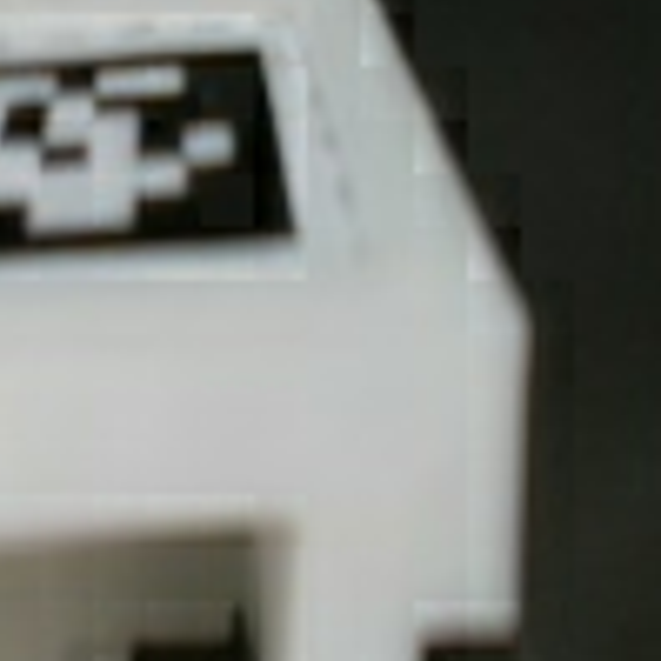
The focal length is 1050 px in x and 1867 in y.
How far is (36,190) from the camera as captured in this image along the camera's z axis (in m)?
0.05

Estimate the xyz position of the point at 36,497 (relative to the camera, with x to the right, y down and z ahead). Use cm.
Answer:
(-1.2, 0.4, 4.2)

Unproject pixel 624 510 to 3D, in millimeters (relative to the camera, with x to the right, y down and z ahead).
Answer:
(40, 14, 153)

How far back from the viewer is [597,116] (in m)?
0.14

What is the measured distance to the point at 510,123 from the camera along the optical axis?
0.14m

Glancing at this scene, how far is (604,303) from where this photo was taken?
0.476 ft

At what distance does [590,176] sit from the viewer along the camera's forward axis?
0.14 meters

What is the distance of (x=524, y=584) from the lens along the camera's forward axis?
153 millimetres

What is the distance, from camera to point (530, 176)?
140 millimetres

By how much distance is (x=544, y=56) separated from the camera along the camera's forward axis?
136mm

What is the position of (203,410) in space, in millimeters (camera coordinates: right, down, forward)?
(-5, 2, 43)

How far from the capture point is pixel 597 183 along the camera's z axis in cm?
14.1
